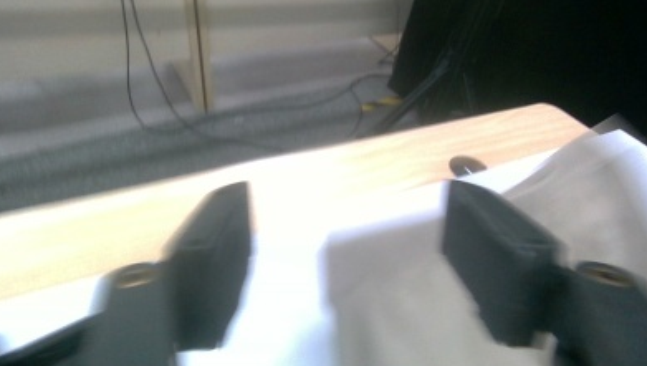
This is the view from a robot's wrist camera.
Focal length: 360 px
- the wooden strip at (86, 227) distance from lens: 289 millimeters
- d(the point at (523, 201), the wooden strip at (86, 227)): 407 millimeters
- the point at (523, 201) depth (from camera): 368 millimeters
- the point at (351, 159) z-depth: 401 millimeters
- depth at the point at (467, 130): 477 millimeters
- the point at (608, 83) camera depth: 1049 millimeters
